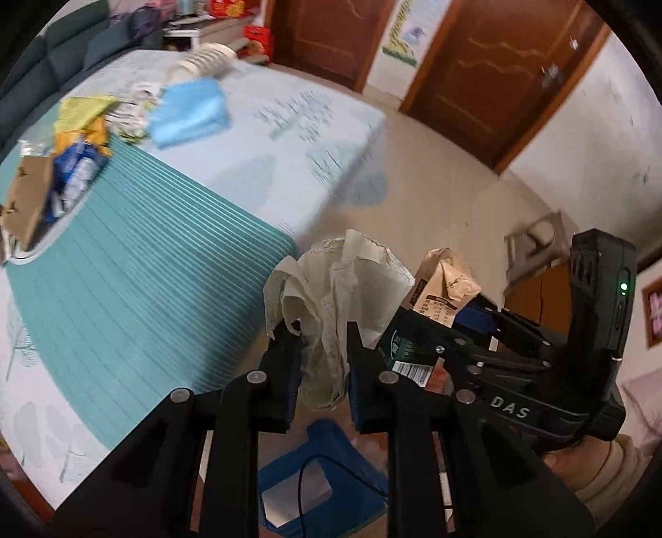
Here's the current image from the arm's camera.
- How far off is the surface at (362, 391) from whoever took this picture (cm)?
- around 7.6 centimetres
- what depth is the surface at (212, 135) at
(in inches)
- around 9.1 inches
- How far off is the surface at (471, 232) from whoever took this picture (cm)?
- around 128.2 centimetres
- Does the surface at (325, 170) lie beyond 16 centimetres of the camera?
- yes
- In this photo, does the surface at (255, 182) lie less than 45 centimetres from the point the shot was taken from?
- yes
